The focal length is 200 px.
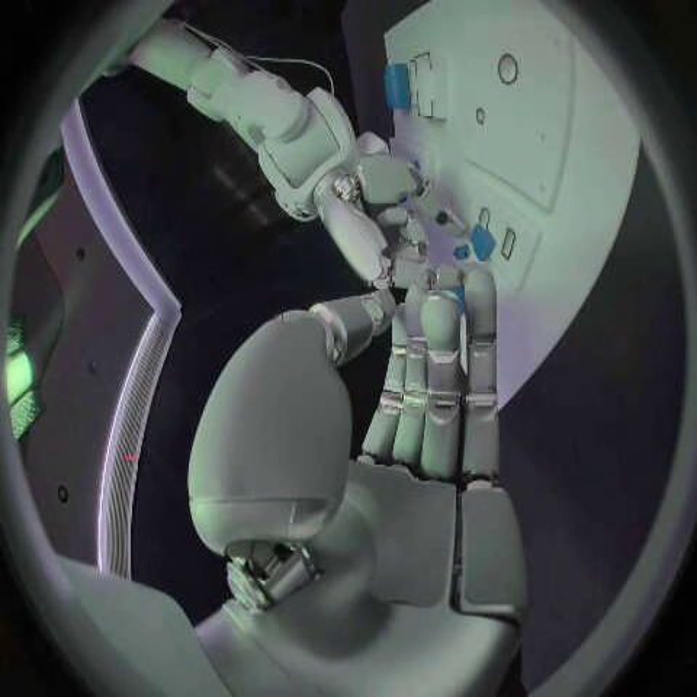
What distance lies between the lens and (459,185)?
179 millimetres

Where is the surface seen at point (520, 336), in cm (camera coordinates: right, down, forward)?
(17.2, -0.9, 15.6)

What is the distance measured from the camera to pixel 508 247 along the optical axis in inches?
5.42

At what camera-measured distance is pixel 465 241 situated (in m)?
0.206

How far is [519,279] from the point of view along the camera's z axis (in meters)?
0.138

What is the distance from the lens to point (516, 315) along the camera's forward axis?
0.155 m

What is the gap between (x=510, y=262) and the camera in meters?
0.142

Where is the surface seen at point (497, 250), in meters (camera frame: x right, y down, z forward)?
(0.144, -0.076, 0.154)

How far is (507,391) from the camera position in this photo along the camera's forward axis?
0.189 metres

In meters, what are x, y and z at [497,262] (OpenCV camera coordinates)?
(0.147, -0.068, 0.159)

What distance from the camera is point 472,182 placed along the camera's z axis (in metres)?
0.158

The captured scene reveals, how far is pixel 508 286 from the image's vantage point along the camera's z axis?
6.03 inches
